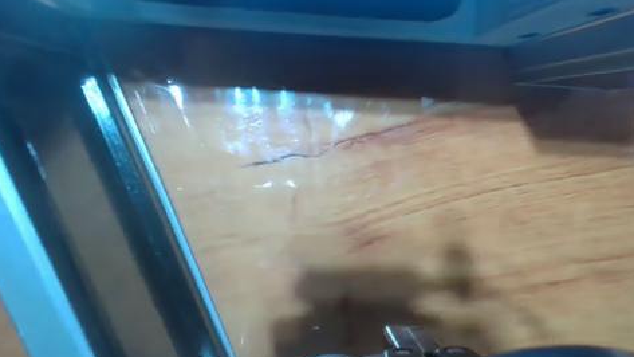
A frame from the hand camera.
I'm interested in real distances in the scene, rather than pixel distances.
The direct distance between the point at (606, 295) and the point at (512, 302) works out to 3.4 in.
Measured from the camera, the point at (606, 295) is 22.0 in away.
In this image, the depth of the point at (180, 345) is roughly 18.6 in.
